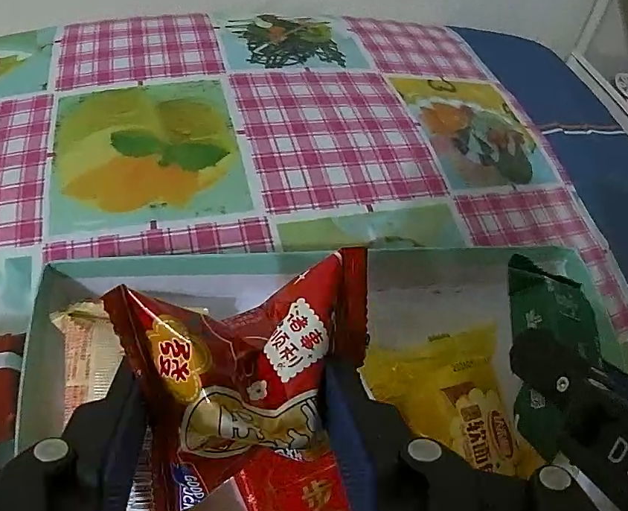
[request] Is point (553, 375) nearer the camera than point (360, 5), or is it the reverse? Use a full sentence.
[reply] Comparing point (553, 375) and point (360, 5), the smaller distance from the camera belongs to point (553, 375).
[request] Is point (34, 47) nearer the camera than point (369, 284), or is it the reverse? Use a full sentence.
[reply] Comparing point (34, 47) and point (369, 284), the smaller distance from the camera belongs to point (369, 284).
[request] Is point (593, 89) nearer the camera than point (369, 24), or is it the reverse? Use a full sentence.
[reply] Comparing point (593, 89) and point (369, 24), the smaller distance from the camera belongs to point (369, 24).
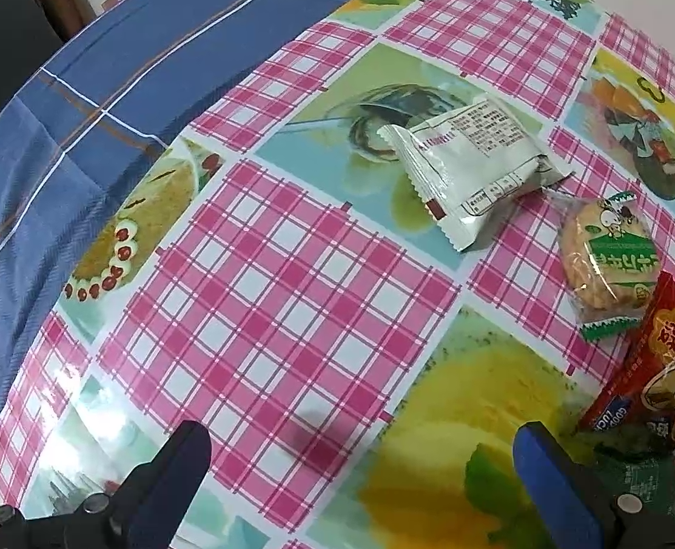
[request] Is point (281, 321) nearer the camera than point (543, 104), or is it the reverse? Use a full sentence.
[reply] Comparing point (281, 321) and point (543, 104), the smaller distance from the camera belongs to point (281, 321).
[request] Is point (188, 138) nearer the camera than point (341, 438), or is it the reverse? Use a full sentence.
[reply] Comparing point (188, 138) and point (341, 438), the smaller distance from the camera belongs to point (341, 438).
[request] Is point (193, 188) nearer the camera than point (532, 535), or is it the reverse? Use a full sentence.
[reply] Comparing point (193, 188) and point (532, 535), the smaller distance from the camera belongs to point (532, 535).
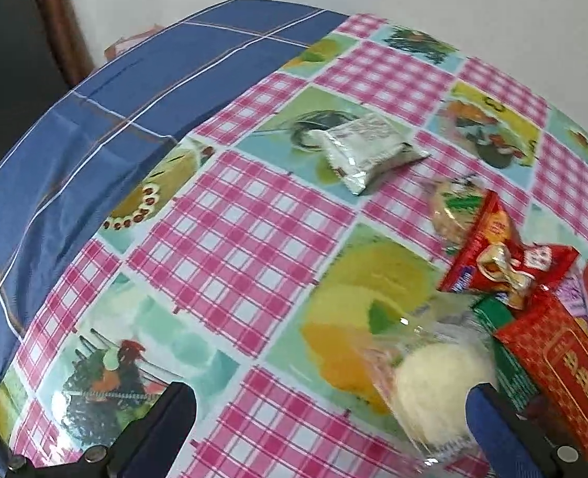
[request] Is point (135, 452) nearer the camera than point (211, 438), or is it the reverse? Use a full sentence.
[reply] Comparing point (135, 452) and point (211, 438), the smaller distance from the camera belongs to point (135, 452).
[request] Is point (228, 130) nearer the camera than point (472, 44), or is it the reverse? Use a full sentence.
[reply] Comparing point (228, 130) and point (472, 44), the smaller distance from the camera belongs to point (228, 130).
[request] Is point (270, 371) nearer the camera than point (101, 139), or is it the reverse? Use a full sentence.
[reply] Comparing point (270, 371) and point (101, 139), the smaller distance from the camera belongs to point (270, 371).
